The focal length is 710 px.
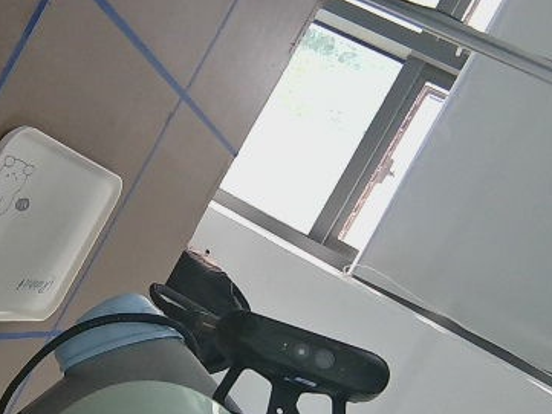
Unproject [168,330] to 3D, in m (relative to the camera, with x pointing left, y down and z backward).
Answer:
(0.072, 0.083, -0.468)

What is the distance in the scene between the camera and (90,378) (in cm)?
44.1

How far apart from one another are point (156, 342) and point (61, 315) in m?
0.604

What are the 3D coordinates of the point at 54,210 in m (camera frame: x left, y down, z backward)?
(0.266, 0.003, -0.831)

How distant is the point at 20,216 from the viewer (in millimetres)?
769

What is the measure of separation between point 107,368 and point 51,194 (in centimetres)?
41.5

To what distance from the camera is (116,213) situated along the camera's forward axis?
1.016 metres

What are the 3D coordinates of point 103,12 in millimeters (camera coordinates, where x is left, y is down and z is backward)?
(178, -200, -733)

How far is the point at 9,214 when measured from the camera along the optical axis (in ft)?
2.451

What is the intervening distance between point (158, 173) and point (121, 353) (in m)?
0.657

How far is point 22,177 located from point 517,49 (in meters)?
0.971

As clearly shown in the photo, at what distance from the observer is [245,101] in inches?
50.77

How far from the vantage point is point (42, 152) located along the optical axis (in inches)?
29.30

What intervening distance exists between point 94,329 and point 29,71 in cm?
31.6

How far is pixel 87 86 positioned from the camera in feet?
2.544

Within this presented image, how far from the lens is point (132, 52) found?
83.0 centimetres

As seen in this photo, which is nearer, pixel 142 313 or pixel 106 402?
pixel 106 402

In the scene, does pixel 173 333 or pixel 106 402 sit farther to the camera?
pixel 173 333

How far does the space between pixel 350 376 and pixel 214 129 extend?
897mm

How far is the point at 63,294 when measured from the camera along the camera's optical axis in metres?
0.978
